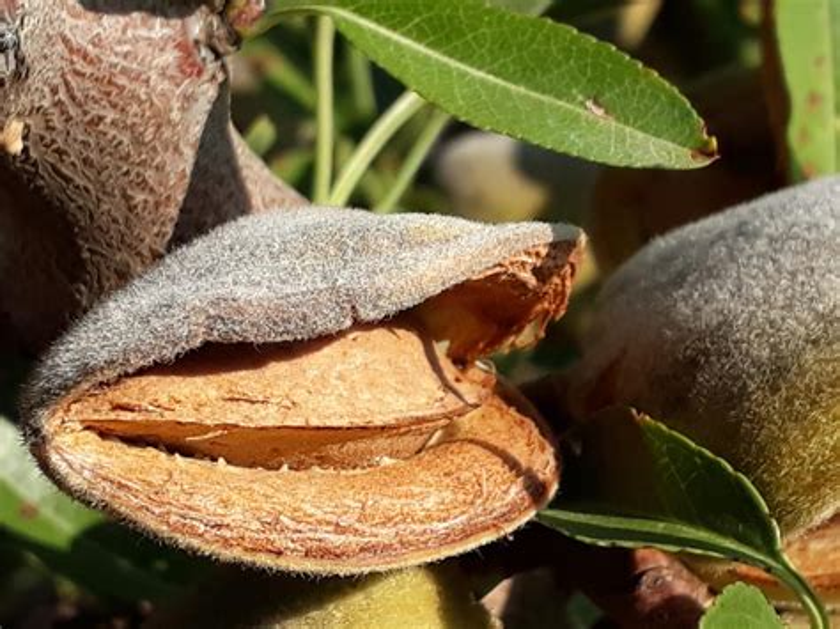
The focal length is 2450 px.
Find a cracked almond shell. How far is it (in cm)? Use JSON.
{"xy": [311, 388], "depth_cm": 16.4}
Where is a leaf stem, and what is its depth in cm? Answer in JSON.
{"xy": [325, 108], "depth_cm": 21.2}
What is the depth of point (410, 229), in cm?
16.5
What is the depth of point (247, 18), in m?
0.18
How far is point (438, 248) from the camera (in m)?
0.16
